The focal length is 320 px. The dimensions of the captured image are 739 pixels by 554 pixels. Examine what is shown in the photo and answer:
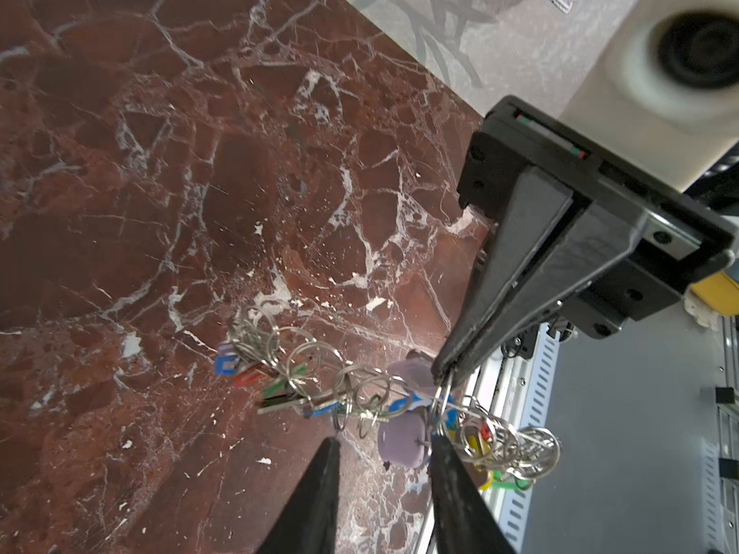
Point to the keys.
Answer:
[401,443]

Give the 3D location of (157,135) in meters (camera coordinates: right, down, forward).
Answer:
(-0.233, -0.147, 0.366)

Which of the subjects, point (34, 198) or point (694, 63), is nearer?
point (694, 63)

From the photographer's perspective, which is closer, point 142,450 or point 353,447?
point 142,450

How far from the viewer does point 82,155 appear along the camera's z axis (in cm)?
33.6

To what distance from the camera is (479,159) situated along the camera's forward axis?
14.0 centimetres

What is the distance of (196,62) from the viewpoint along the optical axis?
1.333 ft

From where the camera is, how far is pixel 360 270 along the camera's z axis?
0.403 metres

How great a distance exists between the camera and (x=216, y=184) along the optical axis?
373 mm

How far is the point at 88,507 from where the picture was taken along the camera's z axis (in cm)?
26.8

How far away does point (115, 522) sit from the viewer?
0.887ft

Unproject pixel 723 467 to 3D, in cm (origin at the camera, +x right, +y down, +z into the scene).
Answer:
(60.6, 30.5, 52.0)

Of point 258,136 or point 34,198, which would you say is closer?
point 34,198

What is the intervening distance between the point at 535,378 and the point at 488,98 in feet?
1.557

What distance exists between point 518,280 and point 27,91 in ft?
1.584

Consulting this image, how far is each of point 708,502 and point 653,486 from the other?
133 mm

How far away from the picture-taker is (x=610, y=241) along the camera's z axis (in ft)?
0.348

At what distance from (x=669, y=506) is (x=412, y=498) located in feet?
1.415
